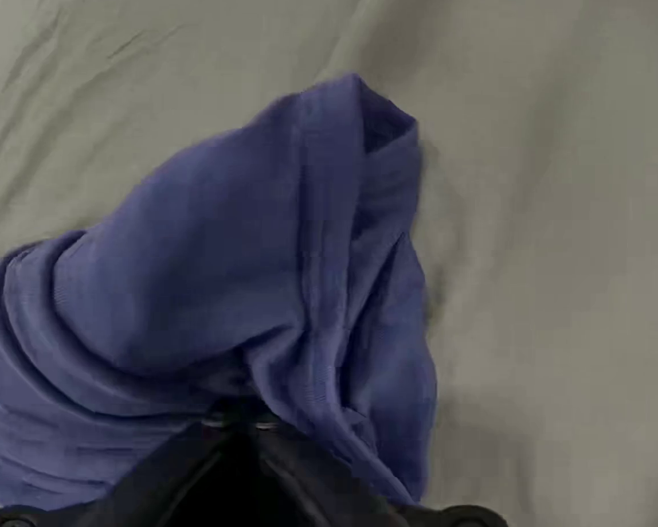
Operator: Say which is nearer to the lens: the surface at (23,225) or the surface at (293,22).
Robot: the surface at (293,22)
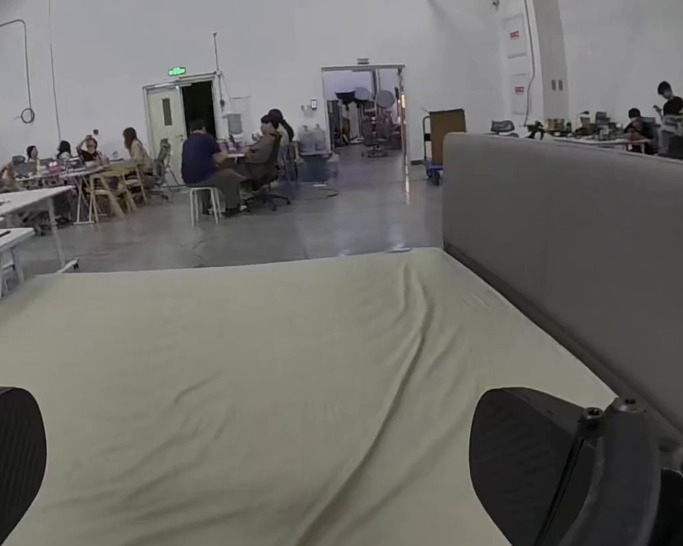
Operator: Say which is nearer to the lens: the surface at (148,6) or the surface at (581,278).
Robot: the surface at (581,278)
